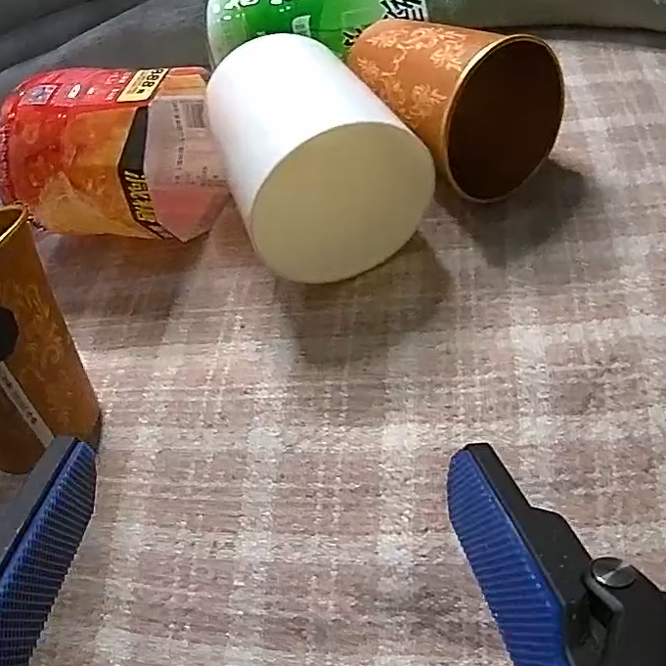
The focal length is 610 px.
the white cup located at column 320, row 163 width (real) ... 6.5 cm.
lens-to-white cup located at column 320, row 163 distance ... 20.1 cm.
